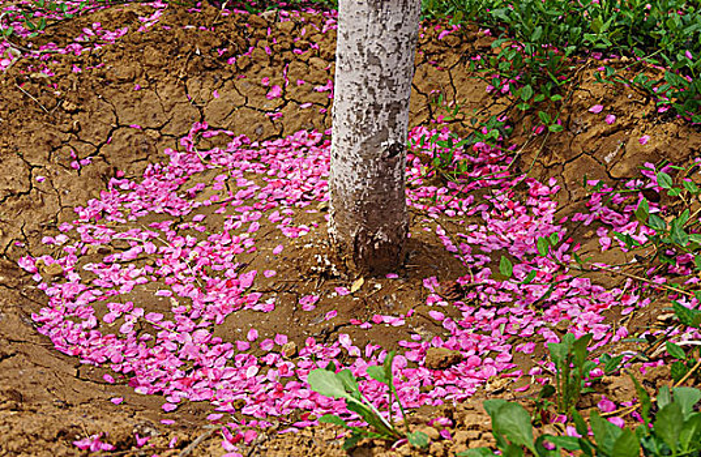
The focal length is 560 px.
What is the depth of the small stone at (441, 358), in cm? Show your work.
Opposite edges: (424, 357), (461, 360)
Real size: about 14.6 cm
Apparent size = sqrt((461 - 424)^2 + (360 - 357)^2) = 37 px
Depth = focal length * real size / apparent size = 560 * 14.6 / 37 = 221.0 cm
